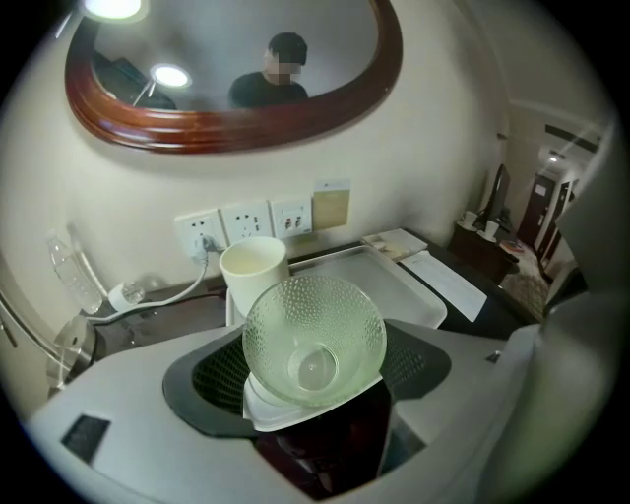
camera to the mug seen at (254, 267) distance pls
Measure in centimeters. 20.0 cm
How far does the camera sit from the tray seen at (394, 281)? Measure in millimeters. 268 mm
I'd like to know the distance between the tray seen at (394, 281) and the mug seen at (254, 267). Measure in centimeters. 25.5 cm
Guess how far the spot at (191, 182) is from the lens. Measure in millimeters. 208 mm
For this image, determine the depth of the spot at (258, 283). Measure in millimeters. 154 mm
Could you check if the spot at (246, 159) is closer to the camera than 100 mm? Nope
